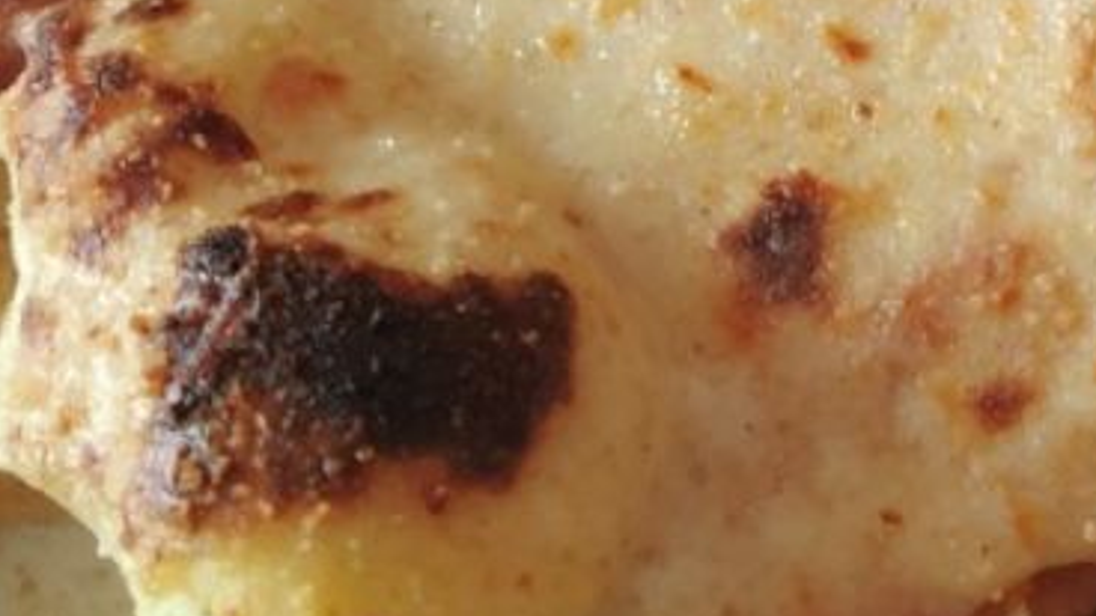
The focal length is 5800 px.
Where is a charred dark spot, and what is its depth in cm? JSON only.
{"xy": [341, 376], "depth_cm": 38.7}
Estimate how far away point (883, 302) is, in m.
0.40
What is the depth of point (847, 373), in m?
0.40
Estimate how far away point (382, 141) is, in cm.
40.9
